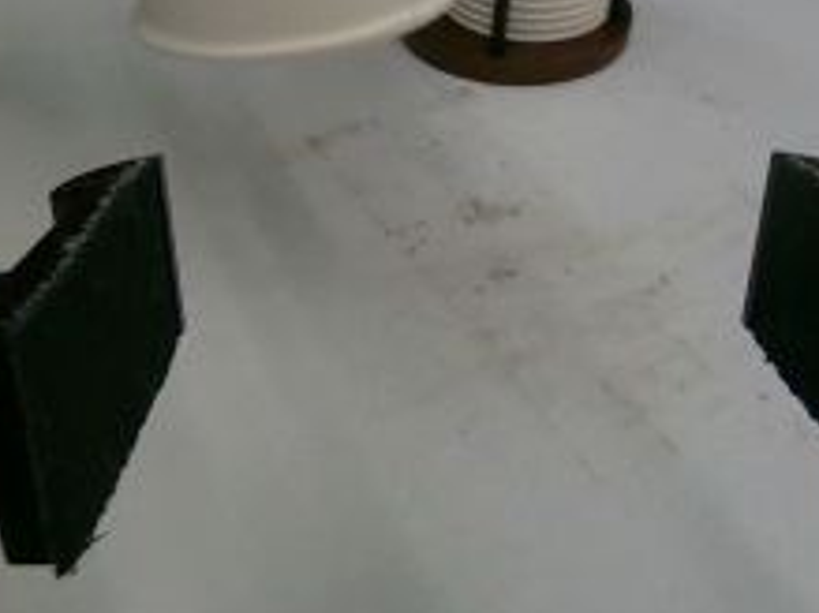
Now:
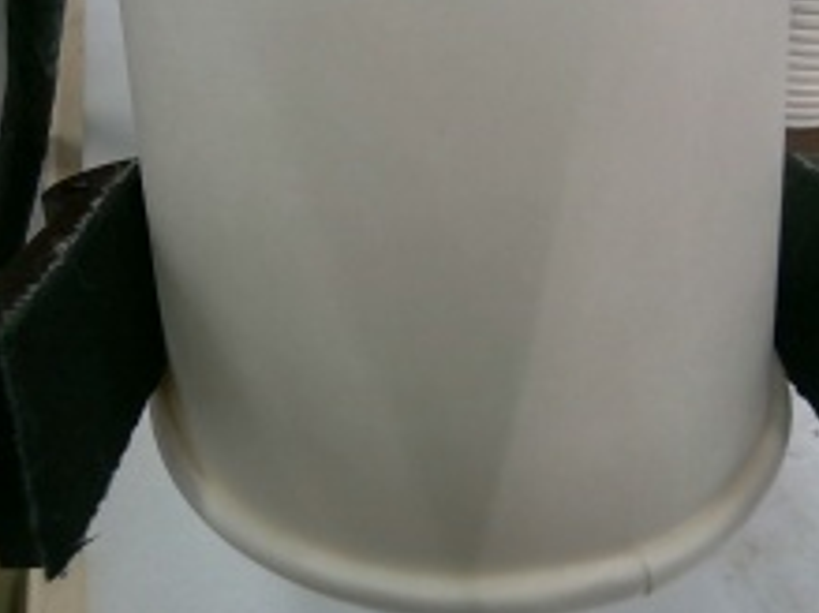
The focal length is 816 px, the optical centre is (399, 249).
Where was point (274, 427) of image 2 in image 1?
hidden
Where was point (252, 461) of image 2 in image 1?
hidden
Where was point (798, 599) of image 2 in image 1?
[552, 386]
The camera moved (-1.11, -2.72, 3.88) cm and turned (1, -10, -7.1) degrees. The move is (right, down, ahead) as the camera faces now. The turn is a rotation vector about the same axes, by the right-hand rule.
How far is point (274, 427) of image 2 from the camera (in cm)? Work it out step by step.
In image 1: hidden, so can't triangulate
Depth by eye: about 8.5 cm
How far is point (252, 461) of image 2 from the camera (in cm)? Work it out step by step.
In image 1: hidden, so can't triangulate
Depth by eye: about 8.8 cm
